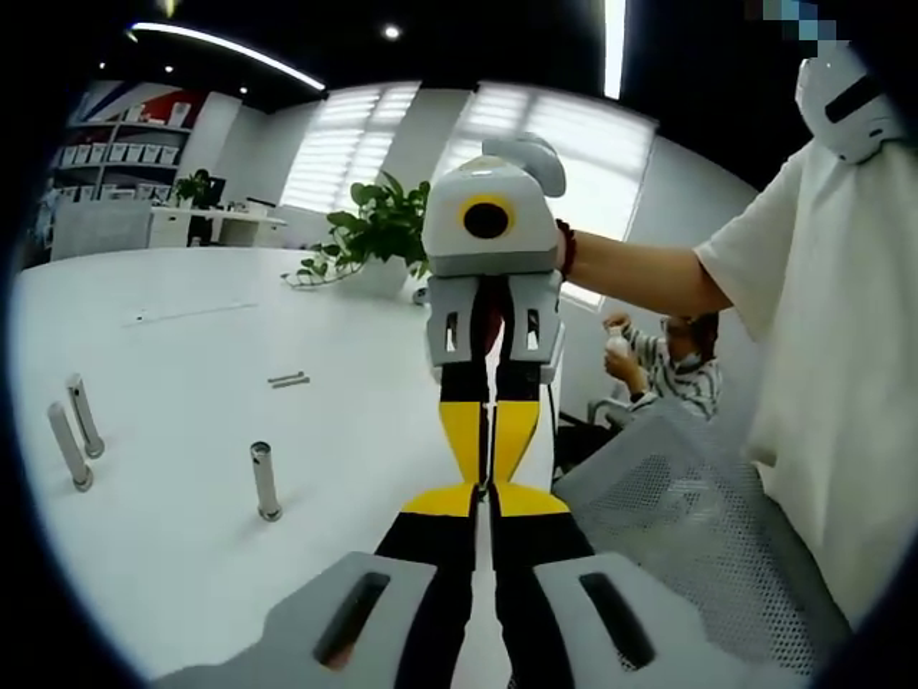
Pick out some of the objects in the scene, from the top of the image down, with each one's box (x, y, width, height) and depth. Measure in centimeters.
1. white window blind: [281, 83, 138, 129]; 270.8 cm
2. white window blind: [435, 83, 219, 224]; 200.9 cm
3. green potted plant: [281, 171, 149, 122]; 73.9 cm
4. metal cylinder: [251, 442, 32, 79]; 14.6 cm

